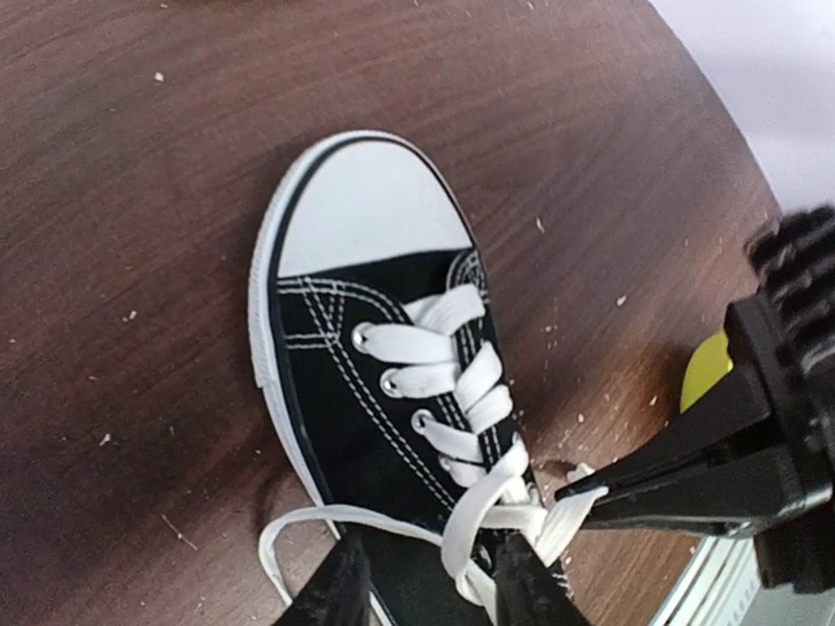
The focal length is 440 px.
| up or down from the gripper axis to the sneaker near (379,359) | up |
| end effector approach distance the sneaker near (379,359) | 55 millimetres |
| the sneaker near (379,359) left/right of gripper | left |
